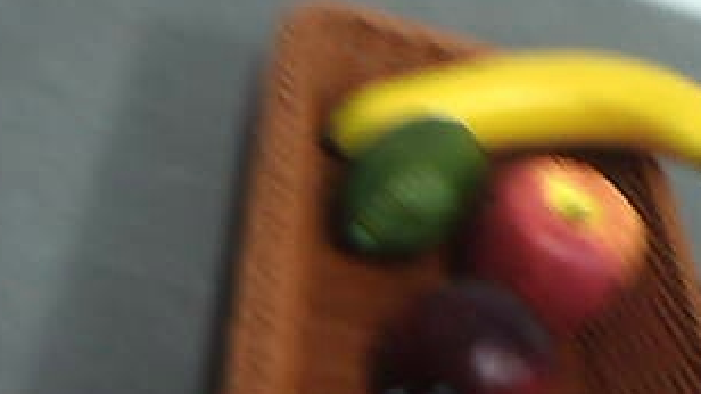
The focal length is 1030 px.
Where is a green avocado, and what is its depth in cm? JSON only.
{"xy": [410, 187], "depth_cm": 42.1}
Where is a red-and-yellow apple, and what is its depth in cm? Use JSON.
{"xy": [556, 233], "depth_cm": 40.6}
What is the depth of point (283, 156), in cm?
40.1
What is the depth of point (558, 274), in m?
0.402
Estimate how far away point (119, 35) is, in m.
0.519
